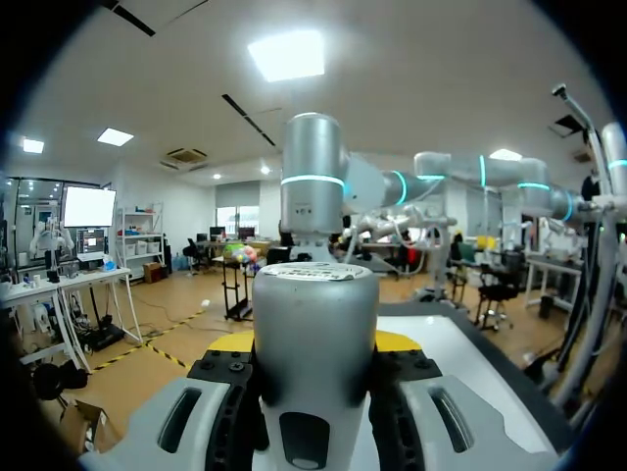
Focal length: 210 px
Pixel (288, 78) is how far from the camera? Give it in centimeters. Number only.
164.7
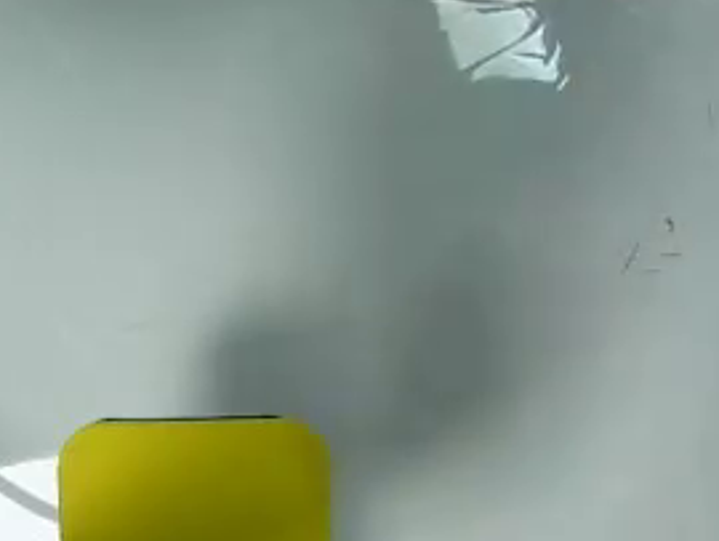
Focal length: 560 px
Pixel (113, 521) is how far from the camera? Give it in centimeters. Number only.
7.9
